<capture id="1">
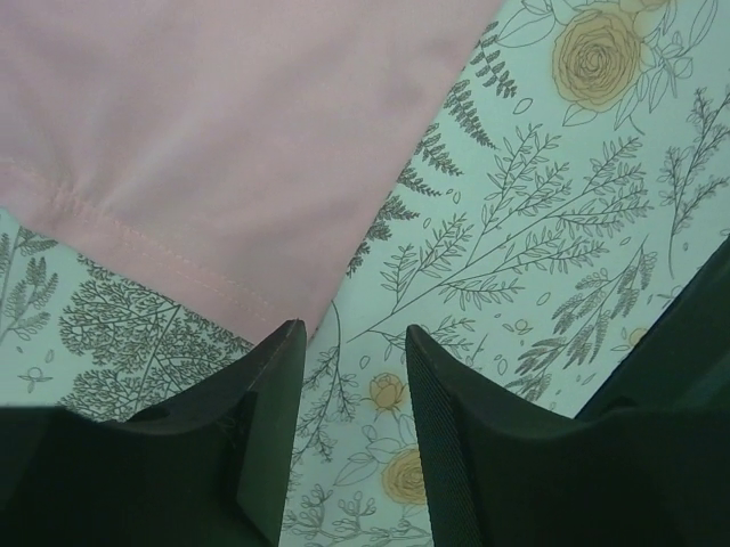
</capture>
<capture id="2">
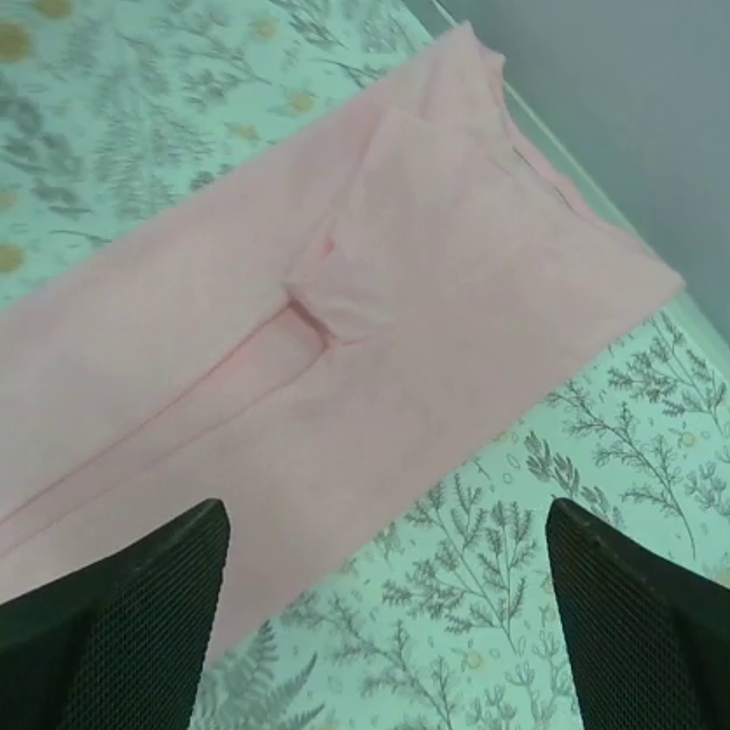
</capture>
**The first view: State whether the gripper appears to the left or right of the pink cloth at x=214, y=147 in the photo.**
Right

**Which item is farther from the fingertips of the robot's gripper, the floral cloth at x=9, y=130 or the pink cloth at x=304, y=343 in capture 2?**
The floral cloth

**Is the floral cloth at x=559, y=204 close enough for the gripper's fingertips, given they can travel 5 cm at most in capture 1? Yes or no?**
No

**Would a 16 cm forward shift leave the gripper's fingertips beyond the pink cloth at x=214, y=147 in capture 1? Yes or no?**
Yes

